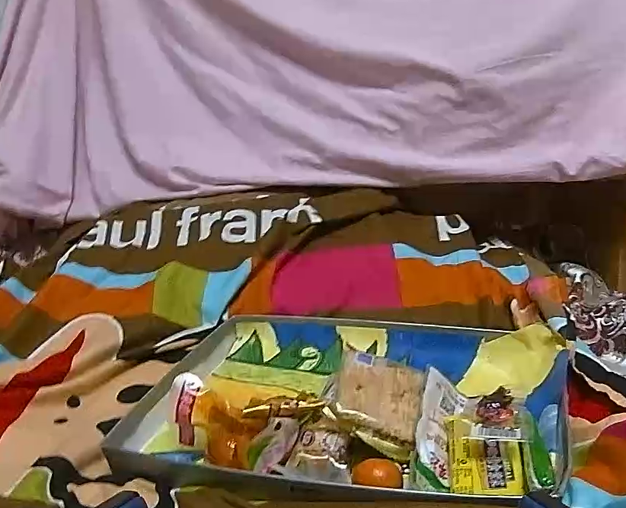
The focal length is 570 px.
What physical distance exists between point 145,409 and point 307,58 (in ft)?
1.903

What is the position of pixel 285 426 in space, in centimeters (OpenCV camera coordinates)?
(-2.0, 12.4, 40.0)

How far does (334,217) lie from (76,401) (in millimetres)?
384

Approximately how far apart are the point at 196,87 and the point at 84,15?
0.361 m

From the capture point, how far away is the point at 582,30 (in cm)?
67.1

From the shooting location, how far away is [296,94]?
33.25 inches

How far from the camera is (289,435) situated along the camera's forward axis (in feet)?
1.306

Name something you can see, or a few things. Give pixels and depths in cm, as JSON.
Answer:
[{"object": "small orange fruit", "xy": [376, 472], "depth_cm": 34.0}, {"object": "yellow pack", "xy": [483, 463], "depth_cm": 35.0}, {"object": "shallow metal tray", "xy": [141, 460], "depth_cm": 39.6}, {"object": "cracker pack", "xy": [378, 396], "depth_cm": 42.3}]

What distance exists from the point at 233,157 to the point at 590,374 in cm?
59.6

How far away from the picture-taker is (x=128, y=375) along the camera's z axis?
55.0cm

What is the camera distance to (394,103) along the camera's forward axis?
30.51 inches

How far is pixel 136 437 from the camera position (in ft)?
1.493

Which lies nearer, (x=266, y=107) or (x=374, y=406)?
(x=374, y=406)

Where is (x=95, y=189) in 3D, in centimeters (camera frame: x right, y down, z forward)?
(-37.7, -12.3, 94.5)

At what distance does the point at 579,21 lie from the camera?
67.1 centimetres

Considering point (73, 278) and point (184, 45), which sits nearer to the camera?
point (73, 278)

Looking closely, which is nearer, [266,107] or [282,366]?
[282,366]

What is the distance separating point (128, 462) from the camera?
1.320ft
